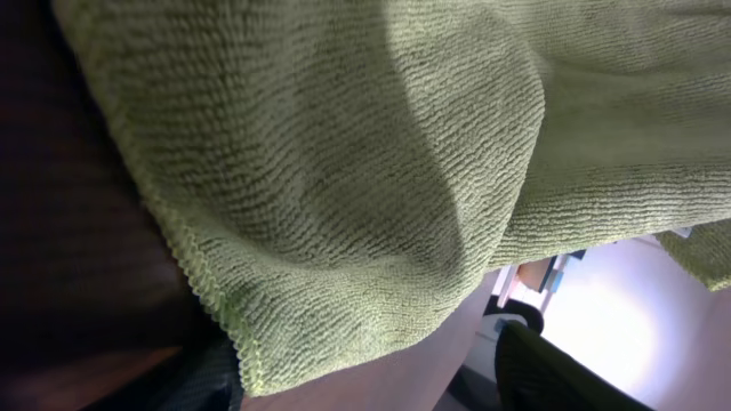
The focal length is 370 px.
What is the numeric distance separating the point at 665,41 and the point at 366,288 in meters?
0.168

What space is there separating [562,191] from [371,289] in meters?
0.077

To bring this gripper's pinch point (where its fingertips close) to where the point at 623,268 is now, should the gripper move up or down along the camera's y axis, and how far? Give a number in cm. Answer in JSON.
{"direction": "down", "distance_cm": 45.3}

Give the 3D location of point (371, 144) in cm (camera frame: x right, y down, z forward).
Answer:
(0.1, -1.6, 9.5)

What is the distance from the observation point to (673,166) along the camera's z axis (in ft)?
0.427

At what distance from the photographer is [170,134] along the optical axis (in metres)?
0.061

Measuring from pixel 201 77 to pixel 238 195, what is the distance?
0.023 m

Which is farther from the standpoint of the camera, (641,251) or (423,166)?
(641,251)

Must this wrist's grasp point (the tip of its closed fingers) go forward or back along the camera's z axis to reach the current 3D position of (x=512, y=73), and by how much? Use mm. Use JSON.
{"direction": "forward", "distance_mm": 23}

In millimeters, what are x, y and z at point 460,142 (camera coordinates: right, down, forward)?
(26, -18, 106)

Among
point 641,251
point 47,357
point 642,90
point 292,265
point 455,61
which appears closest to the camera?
point 47,357

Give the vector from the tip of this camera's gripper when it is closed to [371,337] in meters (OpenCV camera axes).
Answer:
(0.002, 0.004, 0.010)

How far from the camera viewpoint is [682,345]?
265.6 centimetres

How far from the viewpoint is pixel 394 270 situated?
10.1cm

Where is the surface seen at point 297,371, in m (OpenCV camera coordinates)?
(-0.017, 0.041, 0.091)

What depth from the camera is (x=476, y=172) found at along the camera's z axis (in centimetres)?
10.8

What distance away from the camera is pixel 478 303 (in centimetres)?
58.2

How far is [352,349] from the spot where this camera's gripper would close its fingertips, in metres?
0.008

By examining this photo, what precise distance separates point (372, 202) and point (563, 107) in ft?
0.353

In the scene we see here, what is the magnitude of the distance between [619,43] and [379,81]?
0.418ft

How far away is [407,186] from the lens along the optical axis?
0.098 meters

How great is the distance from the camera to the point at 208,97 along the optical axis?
62 mm

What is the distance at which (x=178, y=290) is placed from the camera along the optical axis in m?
0.075

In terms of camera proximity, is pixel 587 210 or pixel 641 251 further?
pixel 641 251

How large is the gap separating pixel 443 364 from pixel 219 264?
50.4 centimetres

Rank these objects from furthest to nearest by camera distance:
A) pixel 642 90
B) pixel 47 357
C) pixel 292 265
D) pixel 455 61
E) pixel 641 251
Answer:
pixel 641 251 > pixel 642 90 > pixel 455 61 > pixel 292 265 > pixel 47 357

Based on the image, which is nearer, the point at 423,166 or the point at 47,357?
the point at 47,357
